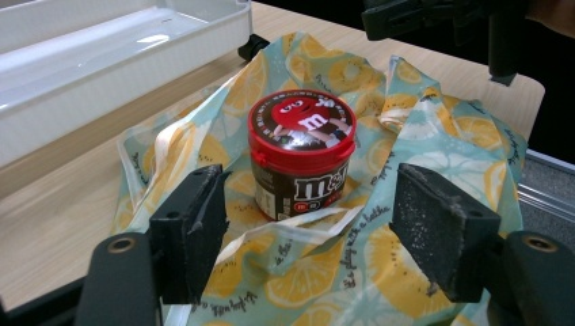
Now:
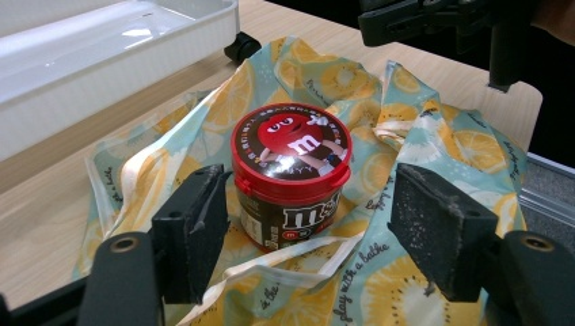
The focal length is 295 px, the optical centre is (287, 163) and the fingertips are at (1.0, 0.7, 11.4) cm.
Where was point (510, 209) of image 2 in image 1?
[500, 174]
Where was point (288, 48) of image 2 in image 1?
[297, 43]
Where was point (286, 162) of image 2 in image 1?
[297, 136]
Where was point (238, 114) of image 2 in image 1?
[253, 100]
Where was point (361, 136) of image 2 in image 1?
[367, 124]
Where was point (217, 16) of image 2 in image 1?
[232, 18]
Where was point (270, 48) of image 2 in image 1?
[281, 41]
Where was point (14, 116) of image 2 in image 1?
[45, 110]
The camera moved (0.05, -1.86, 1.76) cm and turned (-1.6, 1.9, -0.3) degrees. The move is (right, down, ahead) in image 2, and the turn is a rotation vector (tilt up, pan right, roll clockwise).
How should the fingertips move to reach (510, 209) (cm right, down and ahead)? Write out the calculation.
Same point in image 1: (500, 174)
Lens distortion: small
Without the rotation = (500, 174) rotated by (1.6, -1.9, 0.3) degrees = (485, 167)
Disparity in y = 167 − 209 = -42 px
Pixels from centre = 167 − 163 = 4 px
Depth = (focal length × move down − pixels from centre × move ahead) / disparity = (295 × (-1.86) − 4 × 1.76) / (-42) = (-548.7 − 7.04) / (-42) = -555.74 / (-42) = 13.2 cm
Right of the camera = (x − centre x) × depth / focal length = (510 − 287) × 13.2 / 295 = 10.0 cm
Down from the camera = (y − centre y) × depth / focal length = (209 − 163) × 13.2 / 295 = 2.1 cm
Offset = (right, down, depth) − fingertips = (10.0, 2.1, 13.2) − (1.0, 0.7, 11.4) = (9.0, 1.4, 1.8) cm
Would the fingertips close on that exact spot? no
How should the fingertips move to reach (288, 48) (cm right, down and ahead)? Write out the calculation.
Same point in image 1: (297, 43)
Lens distortion: small
Without the rotation = (297, 43) rotated by (1.6, -1.9, 0.3) degrees = (288, 33)
Disparity in y = 33 − 48 = -15 px
Pixels from centre = 33 − 163 = -130 px
Depth = (focal length × move down − pixels from centre × move ahead) / disparity = (295 × (-1.86) − (-130) × 1.76) / (-15) = (-548.7 − (-228.8)) / (-15) = -319.9 / (-15) = 21.3 cm
Right of the camera = (x − centre x) × depth / focal length = (288 − 287) × 21.3 / 295 = 0.1 cm
Down from the camera = (y − centre y) × depth / focal length = (48 − 163) × 21.3 / 295 = -8.3 cm
Offset = (right, down, depth) − fingertips = (0.1, -8.3, 21.3) − (1.0, 0.7, 11.4) = (-0.9, -9.0, 9.9) cm
Would the fingertips close on that exact spot? no
